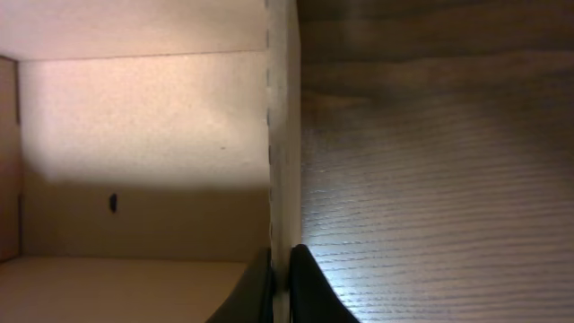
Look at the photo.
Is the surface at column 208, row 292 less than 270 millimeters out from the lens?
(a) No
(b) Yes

b

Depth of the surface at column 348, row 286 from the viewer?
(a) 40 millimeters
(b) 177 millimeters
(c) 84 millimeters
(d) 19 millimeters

b

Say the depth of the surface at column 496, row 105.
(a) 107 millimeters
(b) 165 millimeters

b

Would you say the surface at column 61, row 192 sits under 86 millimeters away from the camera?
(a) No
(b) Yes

a

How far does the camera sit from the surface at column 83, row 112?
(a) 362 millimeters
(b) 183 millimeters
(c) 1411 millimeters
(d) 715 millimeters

b

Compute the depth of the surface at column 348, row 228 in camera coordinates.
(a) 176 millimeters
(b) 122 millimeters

a

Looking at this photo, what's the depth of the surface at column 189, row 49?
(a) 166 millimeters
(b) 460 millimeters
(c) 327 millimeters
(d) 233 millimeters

a

